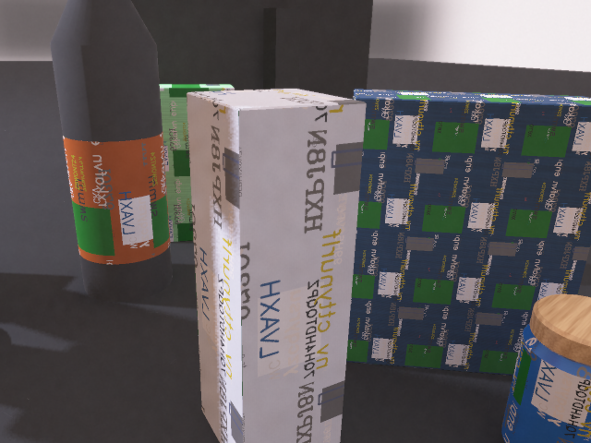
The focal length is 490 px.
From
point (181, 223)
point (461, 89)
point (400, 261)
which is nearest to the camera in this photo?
point (400, 261)

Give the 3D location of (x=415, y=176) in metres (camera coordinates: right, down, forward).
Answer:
(0.081, -0.030, 0.334)

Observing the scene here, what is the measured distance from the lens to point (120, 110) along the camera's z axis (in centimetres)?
40.9

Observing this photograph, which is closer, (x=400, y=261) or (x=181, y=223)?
(x=400, y=261)

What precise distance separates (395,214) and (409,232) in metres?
0.02

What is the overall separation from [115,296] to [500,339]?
1.115 ft

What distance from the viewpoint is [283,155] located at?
0.736 feet

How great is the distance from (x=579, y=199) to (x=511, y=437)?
0.525 feet

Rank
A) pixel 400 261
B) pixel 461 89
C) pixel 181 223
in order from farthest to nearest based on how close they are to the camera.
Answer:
pixel 461 89
pixel 181 223
pixel 400 261

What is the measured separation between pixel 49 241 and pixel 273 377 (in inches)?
17.55

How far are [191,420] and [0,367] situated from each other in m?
0.16

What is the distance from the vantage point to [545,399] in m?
0.28

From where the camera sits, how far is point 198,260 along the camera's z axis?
0.29 metres

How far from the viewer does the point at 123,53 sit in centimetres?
39.7

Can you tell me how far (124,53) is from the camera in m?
0.40

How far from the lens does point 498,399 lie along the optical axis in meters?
0.36

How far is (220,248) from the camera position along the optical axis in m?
0.25

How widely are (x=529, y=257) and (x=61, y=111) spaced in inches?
15.44

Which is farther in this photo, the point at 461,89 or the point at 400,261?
the point at 461,89

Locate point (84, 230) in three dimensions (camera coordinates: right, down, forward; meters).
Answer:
(-0.195, 0.008, 0.449)

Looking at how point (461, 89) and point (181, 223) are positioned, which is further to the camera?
point (461, 89)

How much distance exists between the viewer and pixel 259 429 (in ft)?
0.90

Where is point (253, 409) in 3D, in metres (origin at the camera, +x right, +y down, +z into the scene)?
(-0.023, 0.102, 0.266)
